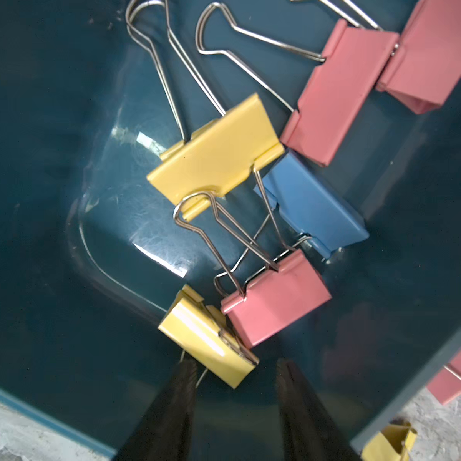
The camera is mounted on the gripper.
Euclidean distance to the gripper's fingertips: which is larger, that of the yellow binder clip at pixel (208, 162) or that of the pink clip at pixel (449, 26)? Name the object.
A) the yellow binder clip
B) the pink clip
B
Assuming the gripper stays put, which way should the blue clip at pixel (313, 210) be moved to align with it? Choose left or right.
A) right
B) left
B
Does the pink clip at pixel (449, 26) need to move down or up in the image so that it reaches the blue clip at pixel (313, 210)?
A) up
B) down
B
